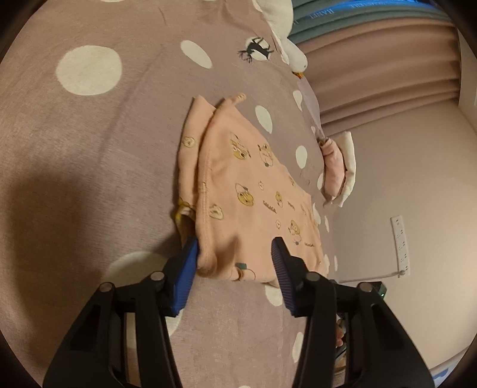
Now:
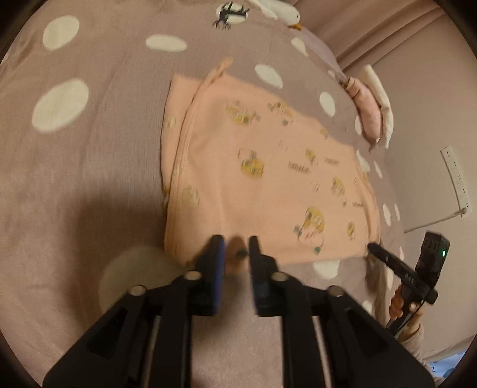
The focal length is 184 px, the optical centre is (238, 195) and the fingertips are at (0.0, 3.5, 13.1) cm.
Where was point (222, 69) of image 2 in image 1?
[237, 102]
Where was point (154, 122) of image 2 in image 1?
[173, 134]
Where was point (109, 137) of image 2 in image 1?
[133, 134]
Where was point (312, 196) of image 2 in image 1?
[275, 232]
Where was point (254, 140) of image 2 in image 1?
[242, 175]
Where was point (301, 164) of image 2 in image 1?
[269, 204]
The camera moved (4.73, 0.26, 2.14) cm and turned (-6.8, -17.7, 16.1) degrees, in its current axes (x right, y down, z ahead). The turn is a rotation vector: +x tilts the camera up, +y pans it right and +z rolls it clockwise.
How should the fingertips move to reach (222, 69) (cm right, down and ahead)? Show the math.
Match in image 1: (237, 102)
Lens distortion: significant, but it mostly cancels in the depth
Corrected for the turn = (237, 102) rotated by (6.8, 17.7, -16.1) degrees = (264, 66)
Disparity in x = 264 − 222 = 42 px
Pixels from centre = 264 − 238 = 26 px
Depth = (focal length × move right − pixels from centre × move ahead) / disparity = (184 × 4.73 − 26 × 2.14) / 42 = (870.32 − 55.64) / 42 = 814.68 / 42 = 19.4 cm
Right of the camera ≈ -2.1 cm
Down from the camera ≈ -16.1 cm
From the fingertips = (right, down, depth) − fingertips = (-2.1, -16.1, 19.4) − (0.0, 3.5, 13.1) = (-2.1, -19.6, 6.3) cm
If I closed now, would that point be between the fingertips? no
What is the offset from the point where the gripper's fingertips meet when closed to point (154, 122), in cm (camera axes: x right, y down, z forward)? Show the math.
Match in image 1: (173, 134)
Lens distortion: too large to triangulate
Depth ≈ 13.9 cm
Right of the camera ≈ -7.4 cm
Down from the camera ≈ -6.4 cm
From the fingertips = (right, down, depth) − fingertips = (-7.4, -6.4, 13.9) − (0.0, 3.5, 13.1) = (-7.4, -9.9, 0.8) cm
If I closed now, would that point be between the fingertips? no
